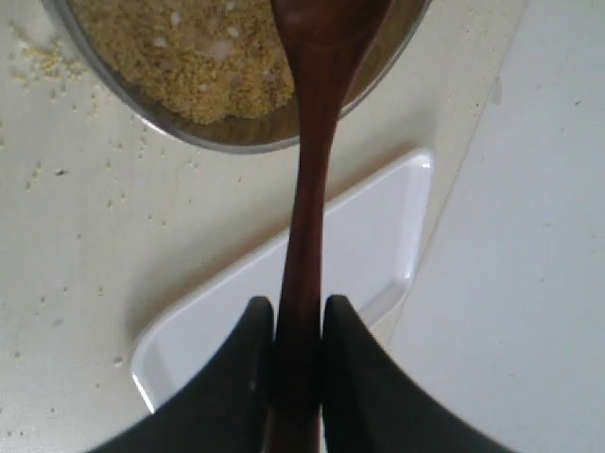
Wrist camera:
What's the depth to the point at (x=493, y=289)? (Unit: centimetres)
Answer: Maybe 43.8 cm.
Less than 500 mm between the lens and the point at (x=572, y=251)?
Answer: Yep
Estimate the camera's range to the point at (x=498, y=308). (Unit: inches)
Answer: Estimated at 17.3 in.
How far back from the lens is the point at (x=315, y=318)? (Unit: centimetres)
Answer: Estimated at 10.4 cm.
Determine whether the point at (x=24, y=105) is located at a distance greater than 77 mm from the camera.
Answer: Yep
